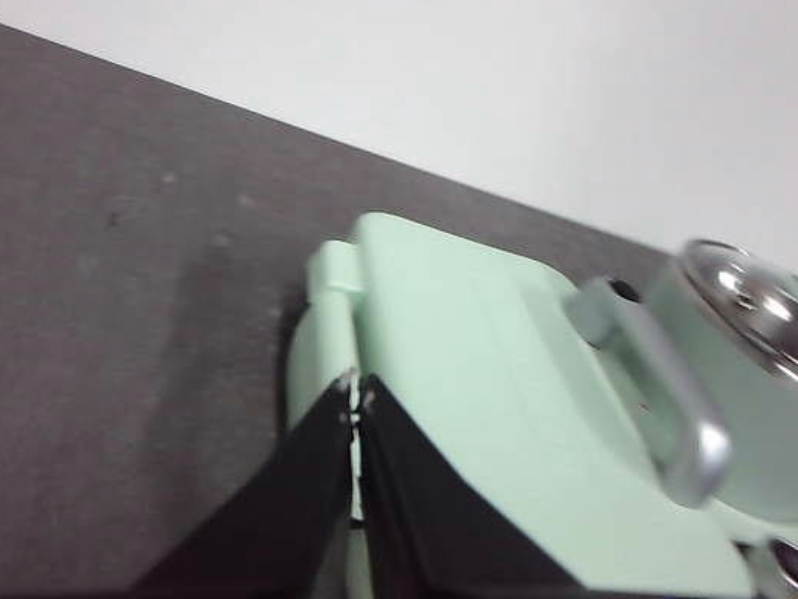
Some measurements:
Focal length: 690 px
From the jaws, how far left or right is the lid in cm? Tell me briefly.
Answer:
It's 24.7 centimetres to the right.
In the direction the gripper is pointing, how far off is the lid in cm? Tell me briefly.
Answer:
The lid: 26.1 centimetres.
